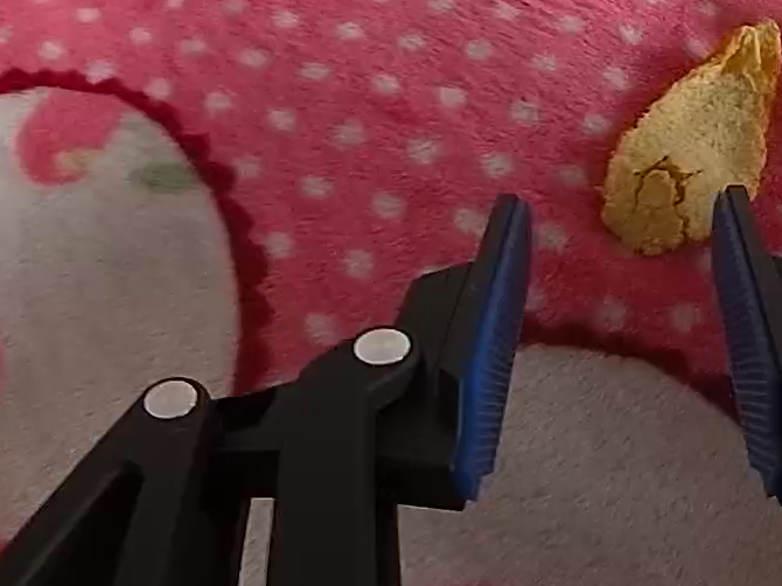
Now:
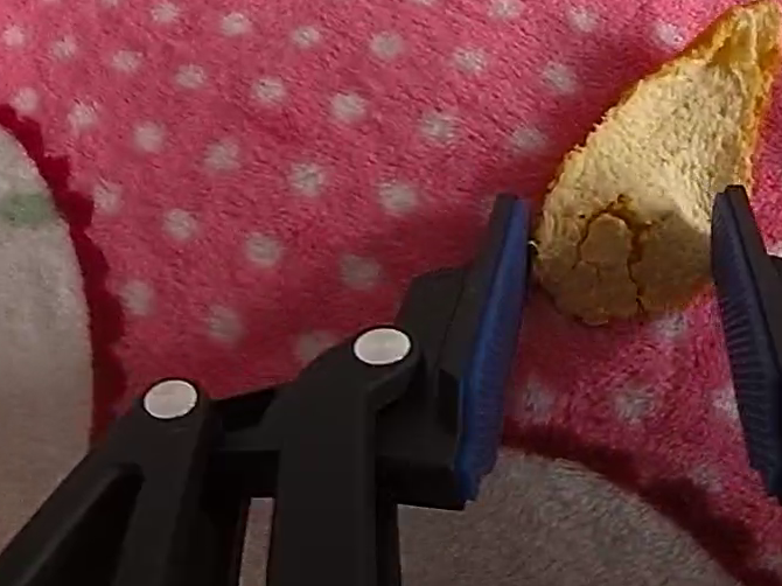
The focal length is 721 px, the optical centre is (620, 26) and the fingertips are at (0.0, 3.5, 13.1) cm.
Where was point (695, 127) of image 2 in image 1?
[719, 117]
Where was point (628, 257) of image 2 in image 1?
[674, 199]
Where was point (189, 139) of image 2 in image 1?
[318, 120]
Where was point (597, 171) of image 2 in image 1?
[646, 143]
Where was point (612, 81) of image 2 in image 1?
[654, 81]
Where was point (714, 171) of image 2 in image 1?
[736, 147]
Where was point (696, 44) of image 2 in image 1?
[715, 54]
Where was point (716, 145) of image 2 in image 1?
[736, 128]
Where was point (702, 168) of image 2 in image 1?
[726, 145]
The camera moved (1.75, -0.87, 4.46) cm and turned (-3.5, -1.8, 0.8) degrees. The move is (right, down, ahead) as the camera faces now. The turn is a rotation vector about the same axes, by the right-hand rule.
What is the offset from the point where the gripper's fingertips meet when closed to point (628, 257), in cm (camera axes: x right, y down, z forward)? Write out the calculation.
In image 1: (674, 199)
Lens distortion: small
Without the rotation = (674, 199) rotated by (3.5, 1.8, -0.8) degrees = (698, 153)
Parallax in y = 153 − 257 = -104 px
Pixels from centre = 153 − 26 = 127 px
Depth = (focal length × move down − pixels from centre × move ahead) ÷ parallax = (721 × (-0.87) − 127 × 4.46) ÷ (-104) = (-627.27 − 566.42) ÷ (-104) = -1193.69 ÷ (-104) = 11.5 cm
Right of the camera ≈ 0.1 cm
Down from the camera ≈ 3.8 cm
Offset = (right, down, depth) − fingertips = (0.1, 3.8, 11.5) − (0.0, 3.5, 13.1) = (0.1, 0.3, -1.6) cm
Between the fingers? yes
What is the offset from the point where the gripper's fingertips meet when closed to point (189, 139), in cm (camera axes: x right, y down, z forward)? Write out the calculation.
In image 1: (318, 120)
Lens distortion: too large to triangulate
Depth by eye ≈ 12.4 cm
Right of the camera ≈ -8.6 cm
Down from the camera ≈ 2.3 cm
Offset = (right, down, depth) − fingertips = (-8.6, 2.3, 12.4) − (0.0, 3.5, 13.1) = (-8.6, -1.2, -0.7) cm
Between the fingers? no
